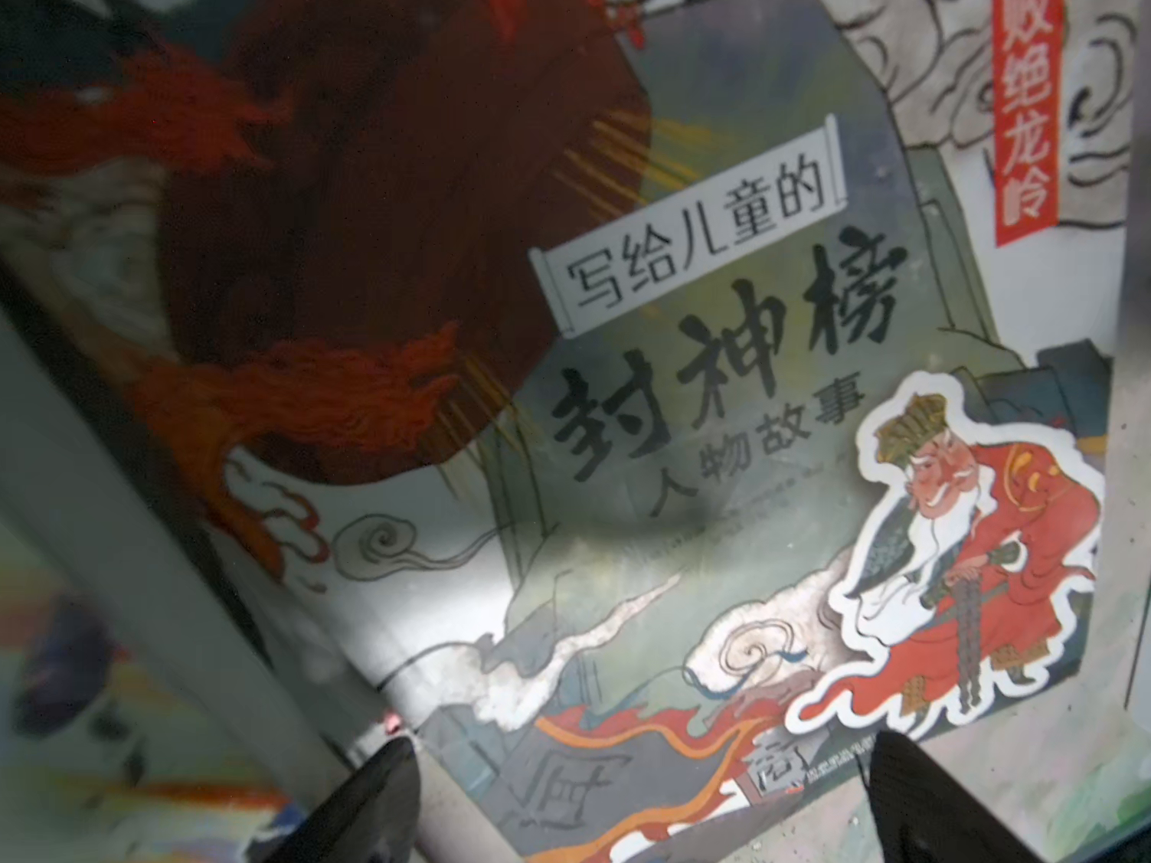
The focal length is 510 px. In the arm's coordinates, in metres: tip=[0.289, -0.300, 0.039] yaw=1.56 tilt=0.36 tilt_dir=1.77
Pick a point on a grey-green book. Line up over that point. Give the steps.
Grey-green book: pixel (721, 403)
Where the gripper would land: (594, 649)
Gap right in the image ≈ 0.028 m
Gap up in the image ≈ 0.052 m
Image right, in the arm's axes = (cos(yaw), sin(yaw)) = (cos(1.56), sin(1.56)) = (0.011, 1.000)
Image up, in the arm's axes = (-sin(yaw), cos(yaw)) = (-1.000, 0.011)
Move = gap right × image right + gap up × image up = 0.028 × (0.011, 1.000) + 0.052 × (-1.000, 0.011) = (-0.052, 0.029) m
Target = tip + move = (0.289, -0.300) + (-0.052, 0.029) = (0.237, -0.271) m
Length of the move = √((-0.052)² + 0.029²) = 0.060 m
Lined up before the move (within 0.02 m)? 0.060 ≥ 0.02, so no
